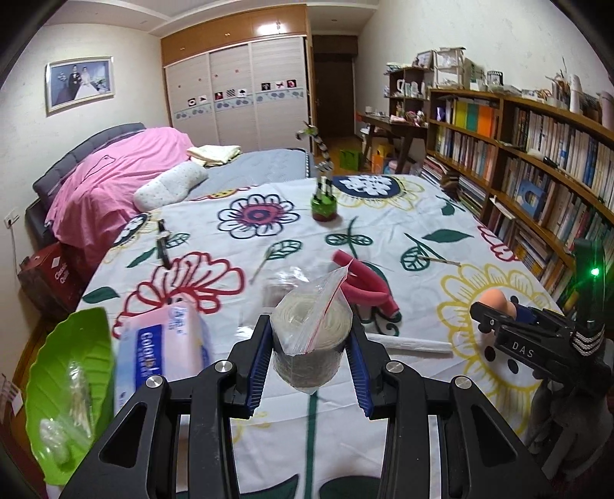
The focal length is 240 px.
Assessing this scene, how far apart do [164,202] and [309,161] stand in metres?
1.333

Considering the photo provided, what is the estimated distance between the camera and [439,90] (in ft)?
3.684

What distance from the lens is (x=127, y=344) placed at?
0.163 m

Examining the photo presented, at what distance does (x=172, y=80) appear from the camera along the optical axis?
2.491m

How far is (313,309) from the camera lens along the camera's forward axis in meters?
0.101

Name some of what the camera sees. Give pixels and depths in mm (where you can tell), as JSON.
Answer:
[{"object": "bed", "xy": [384, 215], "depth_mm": 405}, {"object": "bagged roll", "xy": [310, 337], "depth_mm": 95}, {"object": "green tray", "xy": [73, 346]}]

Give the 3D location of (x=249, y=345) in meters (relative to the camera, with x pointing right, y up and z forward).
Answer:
(-0.023, -0.034, 0.088)

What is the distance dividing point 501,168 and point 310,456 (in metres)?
1.350

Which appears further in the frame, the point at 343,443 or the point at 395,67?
the point at 395,67

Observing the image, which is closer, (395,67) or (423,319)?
(423,319)

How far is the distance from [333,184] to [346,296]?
1.141 feet

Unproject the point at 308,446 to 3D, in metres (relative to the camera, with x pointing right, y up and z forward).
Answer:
(0.000, -0.150, 0.147)

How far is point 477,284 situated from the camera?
267mm

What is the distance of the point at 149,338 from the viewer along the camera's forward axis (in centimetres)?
16.9

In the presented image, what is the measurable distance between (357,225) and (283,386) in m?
0.274

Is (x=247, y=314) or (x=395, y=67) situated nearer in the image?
(x=247, y=314)

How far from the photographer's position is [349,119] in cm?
450.8

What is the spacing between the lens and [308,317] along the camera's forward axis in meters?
0.100
